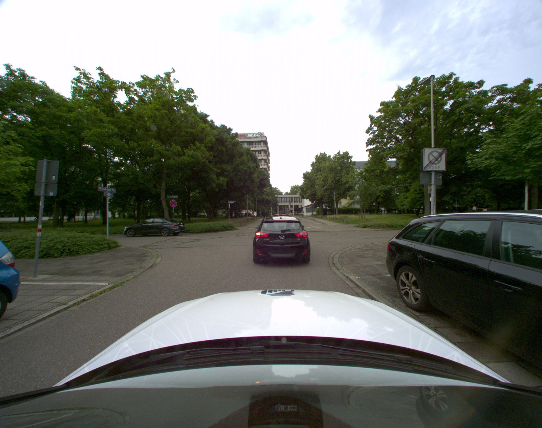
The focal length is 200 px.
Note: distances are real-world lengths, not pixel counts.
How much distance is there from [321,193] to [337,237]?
87.5ft

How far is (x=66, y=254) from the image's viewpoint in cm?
791

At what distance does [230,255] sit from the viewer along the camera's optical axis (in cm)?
767

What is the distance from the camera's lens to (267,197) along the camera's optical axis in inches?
2039

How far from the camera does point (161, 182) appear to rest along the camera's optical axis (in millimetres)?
19861

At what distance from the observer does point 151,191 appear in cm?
2289

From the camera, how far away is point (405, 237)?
336cm

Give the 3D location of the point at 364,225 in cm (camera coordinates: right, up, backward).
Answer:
(858, -123, -1949)

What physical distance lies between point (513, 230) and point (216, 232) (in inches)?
703

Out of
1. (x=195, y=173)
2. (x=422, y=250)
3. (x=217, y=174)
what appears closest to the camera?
(x=422, y=250)

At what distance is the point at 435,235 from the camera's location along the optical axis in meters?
2.88

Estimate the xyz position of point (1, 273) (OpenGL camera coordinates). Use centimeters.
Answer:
(-410, -89, -304)

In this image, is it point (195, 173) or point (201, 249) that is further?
point (195, 173)

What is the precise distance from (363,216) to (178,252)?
2466 centimetres

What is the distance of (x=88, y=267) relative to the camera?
20.4 ft

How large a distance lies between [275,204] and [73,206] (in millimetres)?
41894

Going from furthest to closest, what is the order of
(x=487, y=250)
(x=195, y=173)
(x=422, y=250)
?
(x=195, y=173)
(x=422, y=250)
(x=487, y=250)

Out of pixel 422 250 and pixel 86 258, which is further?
pixel 86 258

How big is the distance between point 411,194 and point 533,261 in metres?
30.5

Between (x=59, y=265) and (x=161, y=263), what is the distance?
3.09m

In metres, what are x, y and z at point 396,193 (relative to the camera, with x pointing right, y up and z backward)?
(20.14, 3.09, -33.60)

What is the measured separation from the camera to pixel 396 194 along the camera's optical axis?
33635 mm

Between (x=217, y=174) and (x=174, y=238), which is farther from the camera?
(x=217, y=174)
